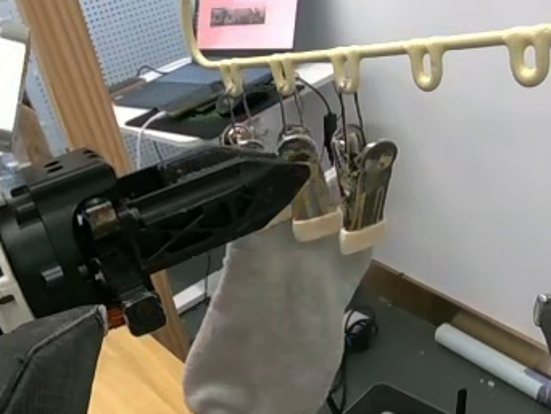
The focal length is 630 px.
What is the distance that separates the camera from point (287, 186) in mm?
241

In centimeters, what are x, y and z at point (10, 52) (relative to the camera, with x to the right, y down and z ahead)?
(-8.4, -4.8, 20.1)

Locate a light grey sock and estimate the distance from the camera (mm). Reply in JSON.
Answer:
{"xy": [277, 322], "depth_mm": 321}

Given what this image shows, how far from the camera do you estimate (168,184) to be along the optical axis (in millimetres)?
228

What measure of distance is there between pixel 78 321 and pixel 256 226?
150 millimetres

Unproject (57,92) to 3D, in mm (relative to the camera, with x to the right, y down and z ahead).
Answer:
(-176, -91, 515)

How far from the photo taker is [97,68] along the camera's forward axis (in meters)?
0.543

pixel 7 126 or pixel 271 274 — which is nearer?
pixel 7 126

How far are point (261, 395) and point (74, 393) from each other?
27.6 cm

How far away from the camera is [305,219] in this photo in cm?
27.0

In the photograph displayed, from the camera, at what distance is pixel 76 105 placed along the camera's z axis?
53.4 cm

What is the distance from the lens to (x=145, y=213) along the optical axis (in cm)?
21.6

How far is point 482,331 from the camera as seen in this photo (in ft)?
4.254

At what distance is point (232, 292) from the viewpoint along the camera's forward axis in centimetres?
30.6

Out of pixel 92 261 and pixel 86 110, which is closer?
pixel 92 261

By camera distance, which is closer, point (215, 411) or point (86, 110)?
point (215, 411)

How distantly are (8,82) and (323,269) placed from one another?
0.167m

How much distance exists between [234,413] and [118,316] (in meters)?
0.159
